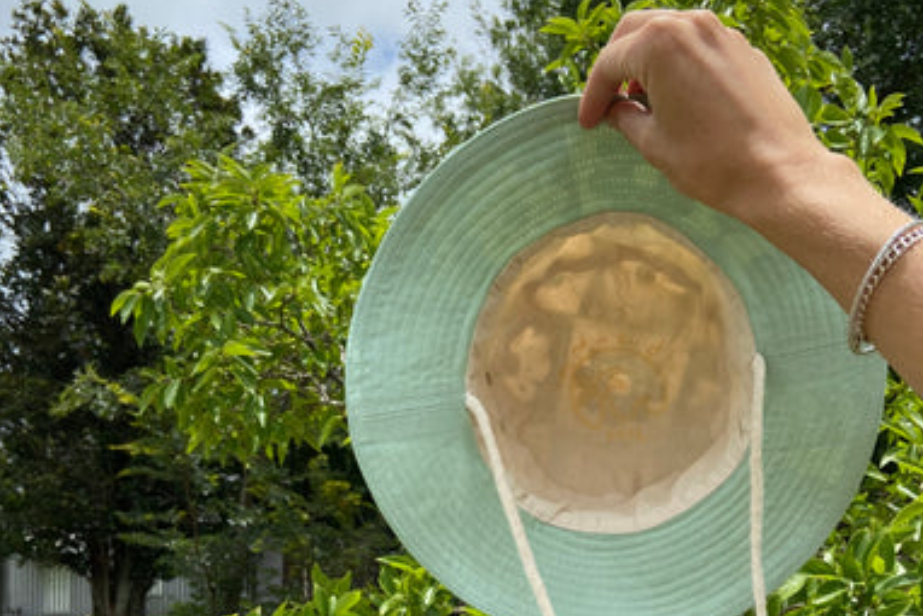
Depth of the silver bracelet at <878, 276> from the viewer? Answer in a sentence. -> It's about 27.6 inches away.
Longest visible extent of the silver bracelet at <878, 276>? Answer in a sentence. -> I'd put the silver bracelet at <878, 276> at 2.5 inches.
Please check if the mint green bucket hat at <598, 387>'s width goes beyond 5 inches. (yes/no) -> yes
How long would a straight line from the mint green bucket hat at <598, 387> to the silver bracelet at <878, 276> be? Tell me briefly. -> ~12.1 inches
